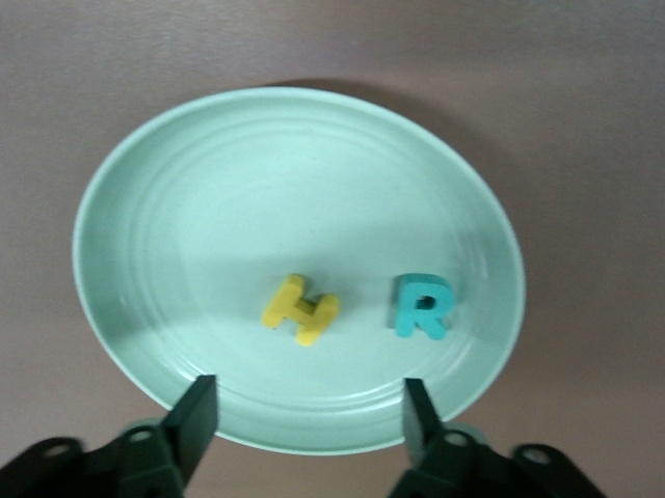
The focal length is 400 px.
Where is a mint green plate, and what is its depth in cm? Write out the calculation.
Position in the image: (243, 189)
Edge pixels: (74, 233), (523, 308)
Size in pixels = sqrt((523 - 74)**2 + (308 - 233)**2) = 455 px
True size ~ 19.1 cm
Distance = focal length * true size / size in pixels = 400 * 19.1 / 455 = 16.8 cm
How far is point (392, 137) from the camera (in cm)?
15.3
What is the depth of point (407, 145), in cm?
15.4
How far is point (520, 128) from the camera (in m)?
0.161
